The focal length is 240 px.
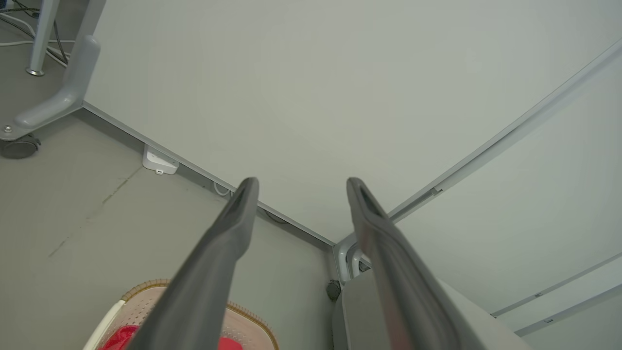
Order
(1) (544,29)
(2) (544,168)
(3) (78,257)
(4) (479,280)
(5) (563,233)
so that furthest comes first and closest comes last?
(4) (479,280) > (5) (563,233) > (2) (544,168) > (1) (544,29) > (3) (78,257)

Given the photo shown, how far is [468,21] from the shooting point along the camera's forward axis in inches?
20.55

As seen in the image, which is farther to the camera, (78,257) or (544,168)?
(544,168)

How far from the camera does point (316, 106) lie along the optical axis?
621 mm

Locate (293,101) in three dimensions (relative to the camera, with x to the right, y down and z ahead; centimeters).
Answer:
(-3.9, -16.8, 61.0)

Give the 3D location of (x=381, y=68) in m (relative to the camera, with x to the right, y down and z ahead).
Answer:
(0.175, -0.239, 0.575)

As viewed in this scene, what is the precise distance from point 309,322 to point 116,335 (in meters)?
0.492

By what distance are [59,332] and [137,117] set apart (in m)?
0.475

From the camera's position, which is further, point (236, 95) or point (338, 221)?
point (338, 221)

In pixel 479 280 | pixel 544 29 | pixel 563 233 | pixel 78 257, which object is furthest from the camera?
pixel 479 280

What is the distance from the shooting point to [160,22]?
0.499 metres

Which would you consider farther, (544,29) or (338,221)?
(338,221)

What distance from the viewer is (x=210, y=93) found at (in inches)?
23.19

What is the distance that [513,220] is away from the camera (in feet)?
2.977

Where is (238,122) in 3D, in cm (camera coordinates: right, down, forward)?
(-18.5, -11.9, 63.3)

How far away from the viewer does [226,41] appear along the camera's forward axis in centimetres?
52.7

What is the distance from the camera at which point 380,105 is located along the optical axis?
627 mm

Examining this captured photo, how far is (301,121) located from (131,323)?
0.545 meters

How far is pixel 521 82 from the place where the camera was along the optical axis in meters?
0.605

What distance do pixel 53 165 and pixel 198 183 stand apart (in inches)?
13.51

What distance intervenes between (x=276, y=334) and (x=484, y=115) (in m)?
0.813

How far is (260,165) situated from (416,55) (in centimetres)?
50.2

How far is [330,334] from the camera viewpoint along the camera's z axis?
0.721m
